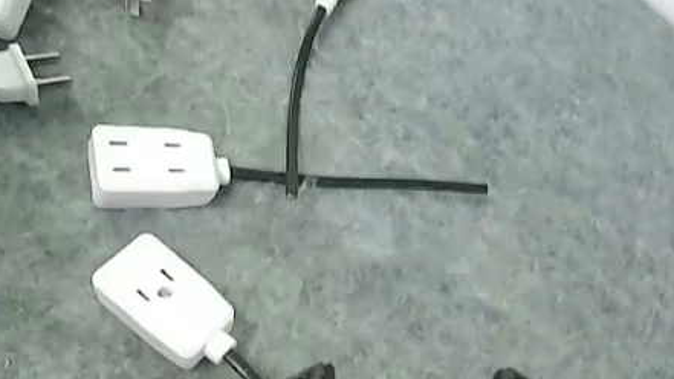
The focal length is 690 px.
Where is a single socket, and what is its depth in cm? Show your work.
Location: (161, 300)
Edge pixels: (114, 256), (225, 354)
Apparent size = √((225 − 114)² + (354 − 256)²) = 148 px
True size ≈ 5.6 cm
Depth = focal length × true size / apparent size = 690 × 5.6 / 148 = 26.1 cm
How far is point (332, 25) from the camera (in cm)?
37.7
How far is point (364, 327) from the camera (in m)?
0.310
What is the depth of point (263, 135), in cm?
33.1
